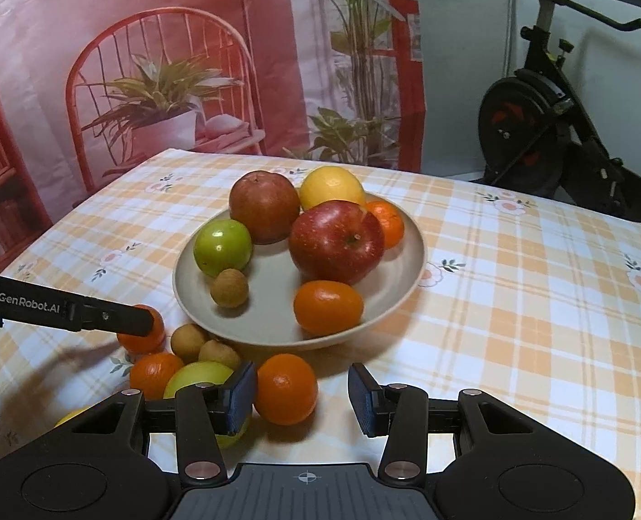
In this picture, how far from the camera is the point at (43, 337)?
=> 236 mm
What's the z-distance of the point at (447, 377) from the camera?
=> 183 mm
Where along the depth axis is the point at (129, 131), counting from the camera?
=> 590 mm
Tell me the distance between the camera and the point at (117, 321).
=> 174 mm
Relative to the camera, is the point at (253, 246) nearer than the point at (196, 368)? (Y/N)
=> N
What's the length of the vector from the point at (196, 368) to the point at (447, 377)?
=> 142 mm
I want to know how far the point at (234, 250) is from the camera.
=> 251 mm
